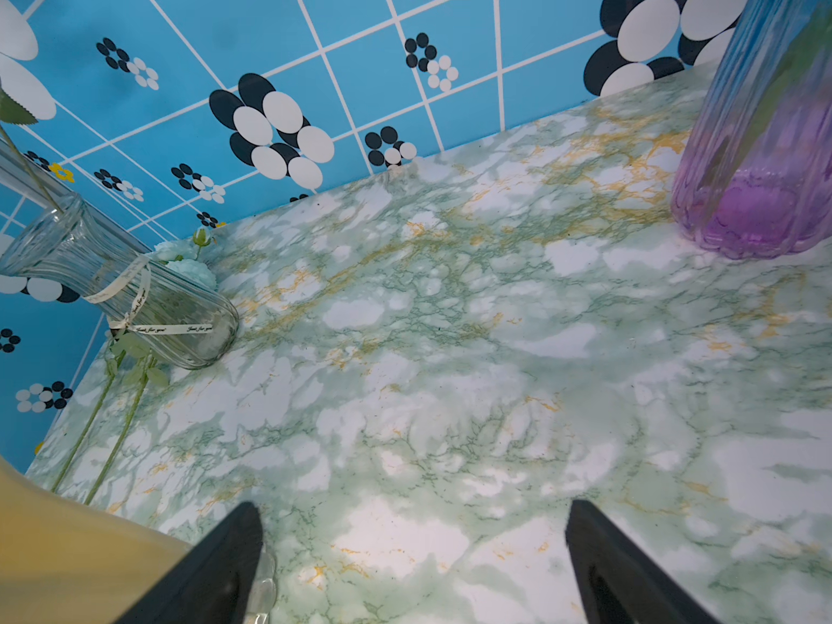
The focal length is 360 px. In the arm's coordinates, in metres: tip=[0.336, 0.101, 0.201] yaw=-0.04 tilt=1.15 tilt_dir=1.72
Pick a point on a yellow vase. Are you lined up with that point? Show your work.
Yellow vase: at (9, 566)
Going straight down, the gripper lands at: (519, 575)
Error right in the image ≈ -0.198 m
Error up in the image ≈ -0.005 m (measured in the arm's xy plane; from this camera angle, the point appears above the landing spot)
Image right, in the arm's axes = (cos(yaw), sin(yaw)) = (cos(-0.04), sin(-0.04)) = (0.999, -0.040)
Image up, in the arm's axes = (-sin(yaw), cos(yaw)) = (0.040, 0.999)
Move = error right × image right + error up × image up = -0.198 × (0.999, -0.040) + (-0.005) × (0.040, 0.999) = (-0.198, 0.003) m
New position = tip + move = (0.336, 0.101) + (-0.198, 0.003) = (0.138, 0.104) m
Length of the move = √((-0.198)² + 0.003²) = 0.198 m
Lined up (within 0.02 m)? 0.198 ≥ 0.02, so no
